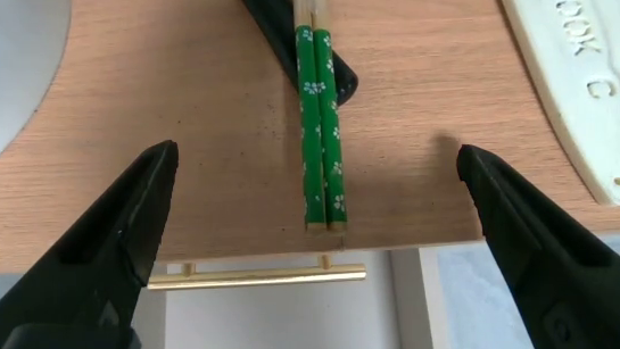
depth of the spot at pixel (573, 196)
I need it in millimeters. 149 millimeters.
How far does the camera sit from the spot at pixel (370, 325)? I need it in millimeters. 494 millimeters.
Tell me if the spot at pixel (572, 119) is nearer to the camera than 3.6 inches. No.
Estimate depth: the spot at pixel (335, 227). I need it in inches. 5.3 inches.
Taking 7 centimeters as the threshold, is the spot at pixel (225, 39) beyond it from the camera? Yes.
